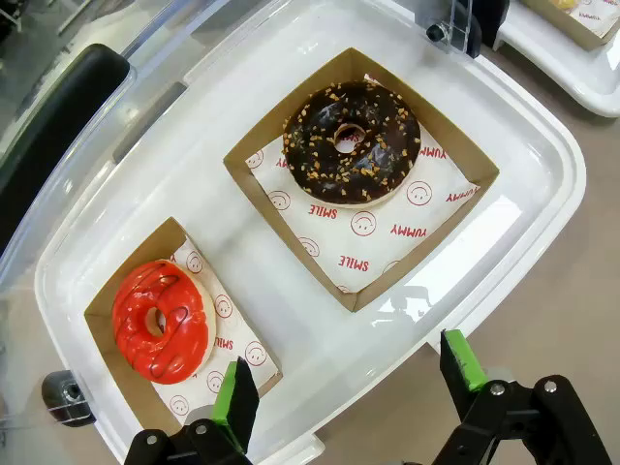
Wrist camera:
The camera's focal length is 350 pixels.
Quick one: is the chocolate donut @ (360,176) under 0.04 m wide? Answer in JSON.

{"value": false}

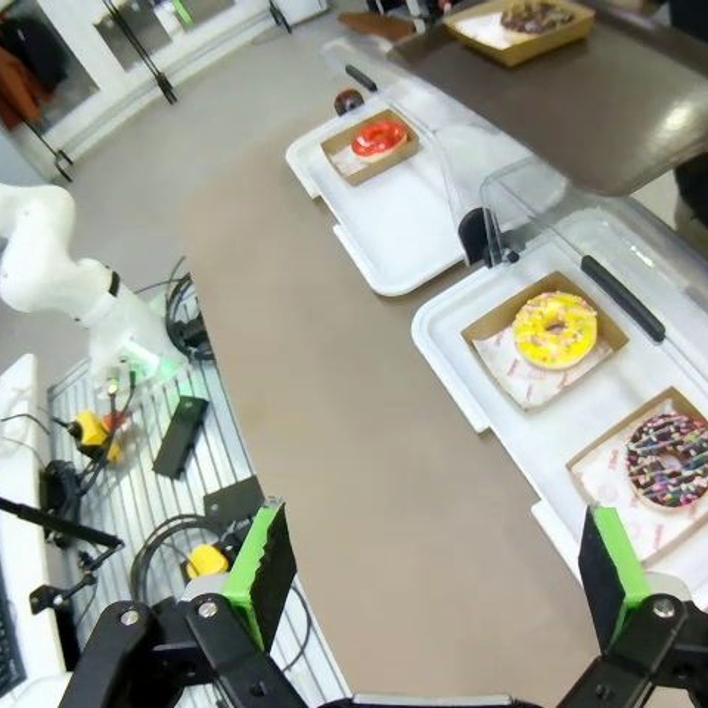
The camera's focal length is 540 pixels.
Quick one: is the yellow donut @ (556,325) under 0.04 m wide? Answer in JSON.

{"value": false}

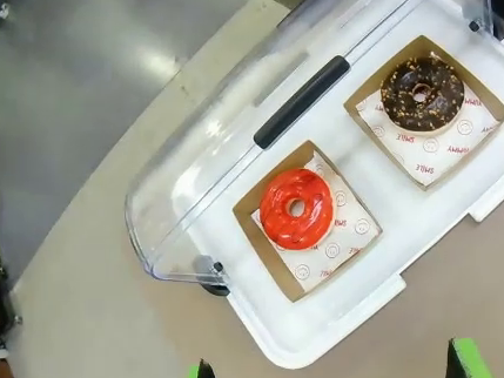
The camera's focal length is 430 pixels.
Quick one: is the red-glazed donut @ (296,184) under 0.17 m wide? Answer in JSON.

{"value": true}

